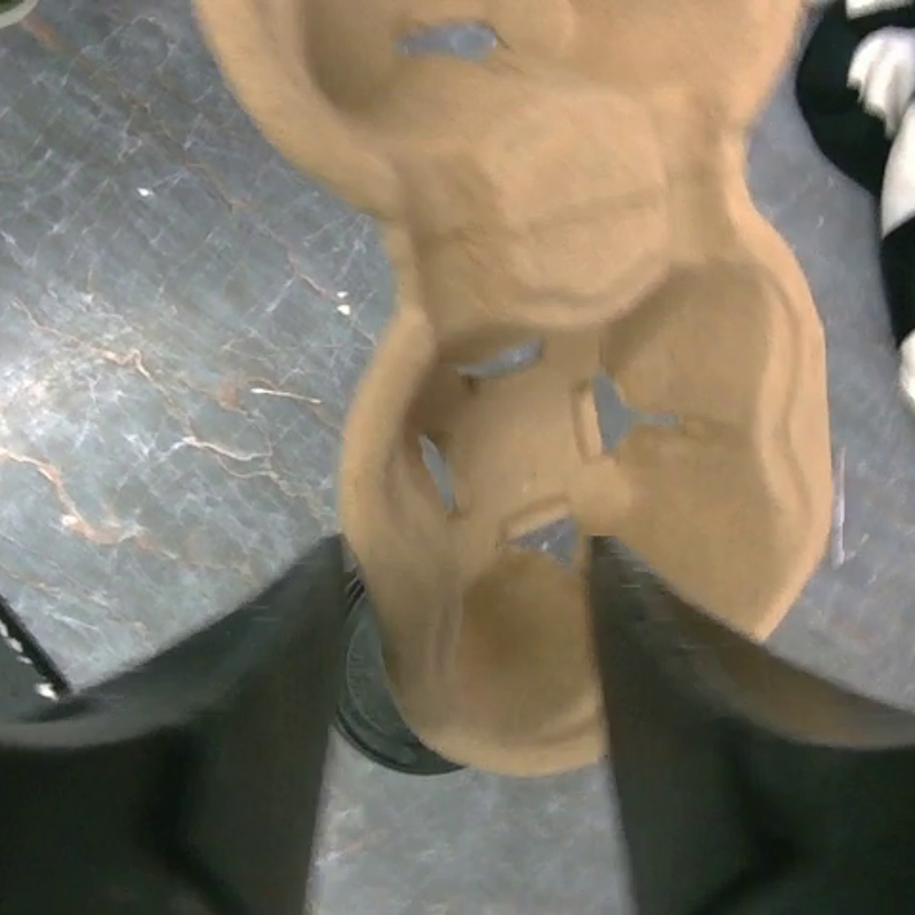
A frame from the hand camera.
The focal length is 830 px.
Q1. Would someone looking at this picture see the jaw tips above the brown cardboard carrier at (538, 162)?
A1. no

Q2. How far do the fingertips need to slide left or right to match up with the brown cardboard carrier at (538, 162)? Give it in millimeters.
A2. 12 to the right

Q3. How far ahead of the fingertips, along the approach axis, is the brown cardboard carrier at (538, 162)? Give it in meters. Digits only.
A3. 0.044

